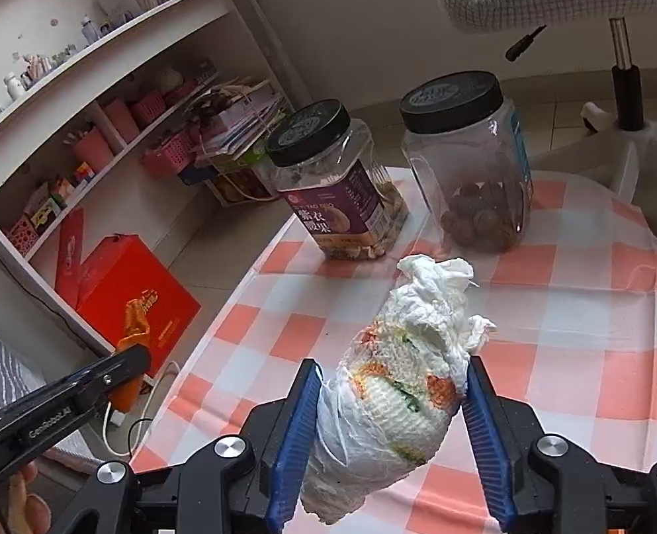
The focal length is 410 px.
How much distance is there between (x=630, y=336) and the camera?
0.244 m

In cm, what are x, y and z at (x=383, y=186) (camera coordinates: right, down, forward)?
(6.0, -8.9, 44.4)

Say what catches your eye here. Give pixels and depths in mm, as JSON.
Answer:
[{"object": "plain jar", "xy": [476, 168], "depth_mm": 324}, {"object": "purple label", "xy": [337, 188], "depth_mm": 396}]

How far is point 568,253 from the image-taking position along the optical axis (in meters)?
0.330

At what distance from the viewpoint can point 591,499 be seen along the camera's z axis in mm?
51

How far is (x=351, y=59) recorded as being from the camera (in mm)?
1216

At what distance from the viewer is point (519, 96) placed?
105.1cm

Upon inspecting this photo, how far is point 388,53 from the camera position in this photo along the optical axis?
3.773 feet

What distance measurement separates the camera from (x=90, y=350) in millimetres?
1173

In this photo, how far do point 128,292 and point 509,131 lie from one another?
0.947 meters

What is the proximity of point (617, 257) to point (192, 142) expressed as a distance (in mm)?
1323

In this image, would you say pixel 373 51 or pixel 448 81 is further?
pixel 373 51

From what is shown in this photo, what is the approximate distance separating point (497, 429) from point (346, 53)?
1345 millimetres

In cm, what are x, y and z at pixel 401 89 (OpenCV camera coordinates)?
(22.2, -58.3, 122.9)

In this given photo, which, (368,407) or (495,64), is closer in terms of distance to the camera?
(368,407)

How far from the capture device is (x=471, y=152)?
1.029 feet

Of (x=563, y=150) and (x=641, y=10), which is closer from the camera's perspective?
(x=641, y=10)

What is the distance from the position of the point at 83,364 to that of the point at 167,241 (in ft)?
1.821
